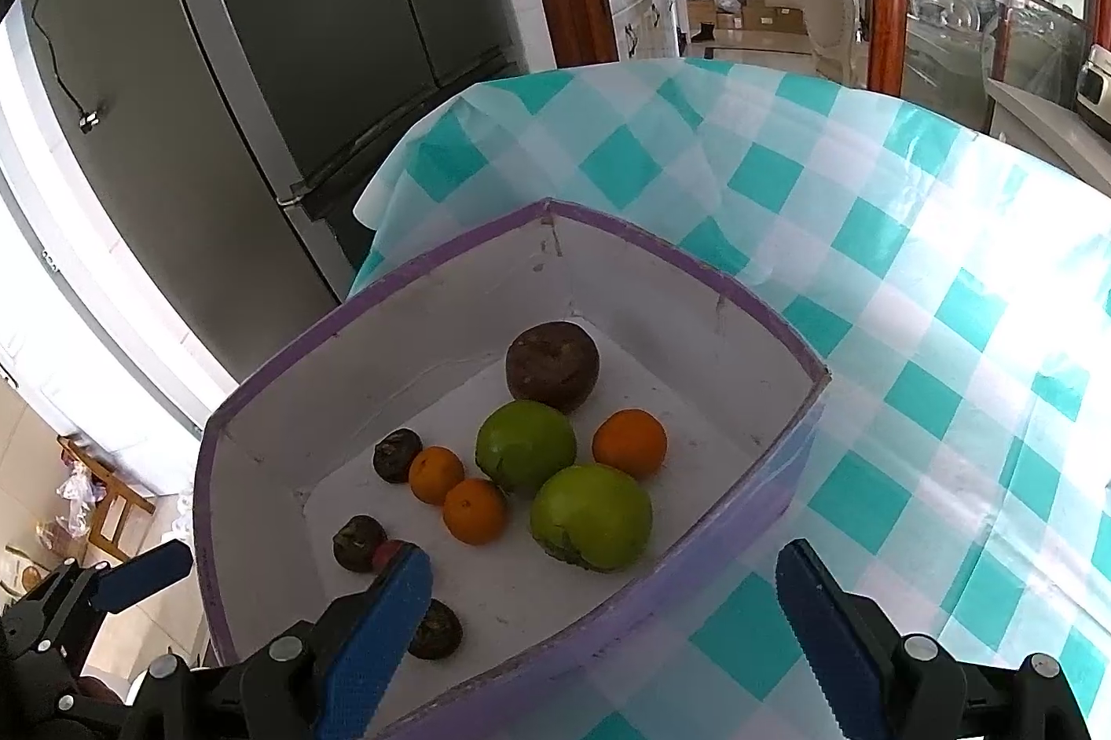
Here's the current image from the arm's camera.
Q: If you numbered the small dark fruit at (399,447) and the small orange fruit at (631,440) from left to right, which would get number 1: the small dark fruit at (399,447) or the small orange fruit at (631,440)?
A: The small dark fruit.
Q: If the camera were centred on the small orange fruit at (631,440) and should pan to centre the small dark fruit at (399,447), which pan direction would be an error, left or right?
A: Right.
